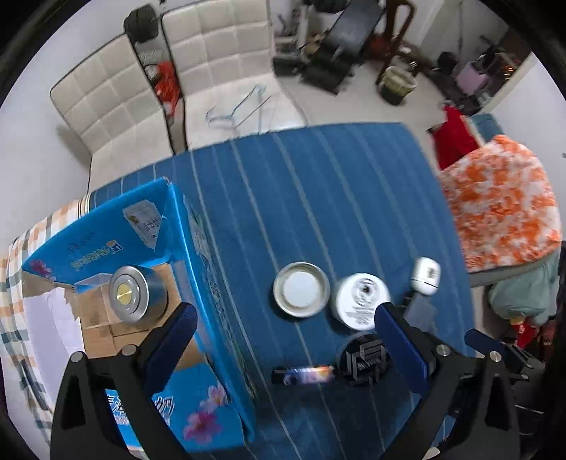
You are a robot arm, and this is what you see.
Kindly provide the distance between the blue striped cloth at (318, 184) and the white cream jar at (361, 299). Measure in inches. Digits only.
6
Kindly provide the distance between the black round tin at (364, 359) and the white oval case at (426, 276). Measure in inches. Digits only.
6
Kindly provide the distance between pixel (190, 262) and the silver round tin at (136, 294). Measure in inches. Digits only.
4
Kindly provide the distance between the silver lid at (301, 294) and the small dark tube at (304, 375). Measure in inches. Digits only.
4
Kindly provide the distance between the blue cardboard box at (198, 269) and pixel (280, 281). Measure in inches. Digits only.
4
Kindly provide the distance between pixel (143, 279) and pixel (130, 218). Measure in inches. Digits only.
3
